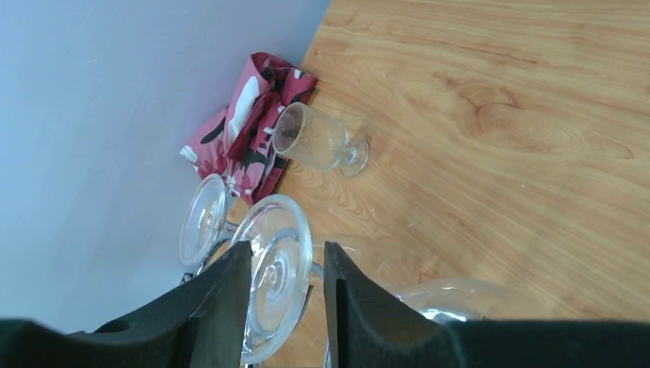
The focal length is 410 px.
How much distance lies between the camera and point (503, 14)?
0.440 meters

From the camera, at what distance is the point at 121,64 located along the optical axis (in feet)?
2.222

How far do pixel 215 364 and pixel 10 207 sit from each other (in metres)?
0.799

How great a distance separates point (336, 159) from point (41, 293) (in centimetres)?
68.0

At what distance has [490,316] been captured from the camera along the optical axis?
0.353 metres

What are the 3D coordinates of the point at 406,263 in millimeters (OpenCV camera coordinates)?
(87, 86, 440)

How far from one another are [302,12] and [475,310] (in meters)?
0.634

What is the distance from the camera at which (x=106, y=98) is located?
686 mm

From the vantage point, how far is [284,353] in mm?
551

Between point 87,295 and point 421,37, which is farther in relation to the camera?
point 87,295

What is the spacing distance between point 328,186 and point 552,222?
31.0cm

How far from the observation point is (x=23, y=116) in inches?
25.19

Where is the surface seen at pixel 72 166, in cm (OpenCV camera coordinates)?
(-45.6, -3.2, 70.3)

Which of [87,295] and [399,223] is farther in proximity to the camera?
[87,295]

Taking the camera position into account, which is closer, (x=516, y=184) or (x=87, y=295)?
(x=516, y=184)

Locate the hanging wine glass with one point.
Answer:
(278, 225)

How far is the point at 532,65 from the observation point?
1.302 feet

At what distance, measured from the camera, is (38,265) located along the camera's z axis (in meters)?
0.745
